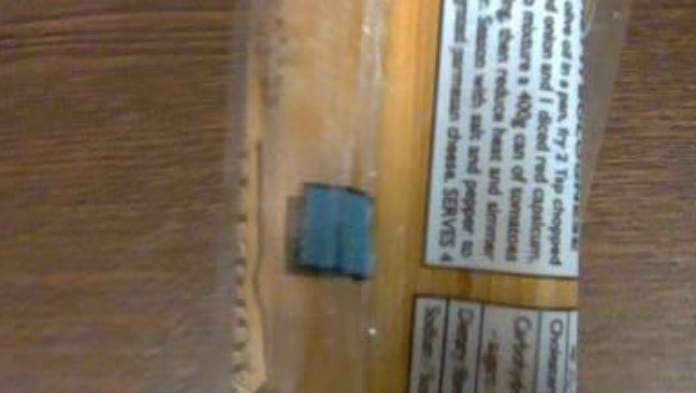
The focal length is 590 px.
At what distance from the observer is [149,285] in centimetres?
12.8

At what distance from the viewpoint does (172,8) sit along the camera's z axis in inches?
5.12

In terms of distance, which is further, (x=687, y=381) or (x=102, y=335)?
(x=102, y=335)

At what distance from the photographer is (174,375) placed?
12.6 centimetres

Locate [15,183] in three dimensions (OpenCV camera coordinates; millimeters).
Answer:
(-72, -3, 137)

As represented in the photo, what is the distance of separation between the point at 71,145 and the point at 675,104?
0.408ft

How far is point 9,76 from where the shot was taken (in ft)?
0.46

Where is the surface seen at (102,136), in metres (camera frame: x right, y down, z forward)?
(-0.052, -0.013, 0.133)

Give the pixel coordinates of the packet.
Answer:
[438,151]

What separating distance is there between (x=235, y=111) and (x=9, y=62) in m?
0.05

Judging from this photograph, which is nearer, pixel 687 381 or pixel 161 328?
pixel 687 381

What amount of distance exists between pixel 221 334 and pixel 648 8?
4.19 inches

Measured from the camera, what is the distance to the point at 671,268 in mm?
103

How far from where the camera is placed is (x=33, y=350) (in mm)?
134

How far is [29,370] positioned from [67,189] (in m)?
0.04

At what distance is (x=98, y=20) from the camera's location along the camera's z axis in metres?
0.13

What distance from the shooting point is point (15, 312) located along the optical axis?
0.445ft
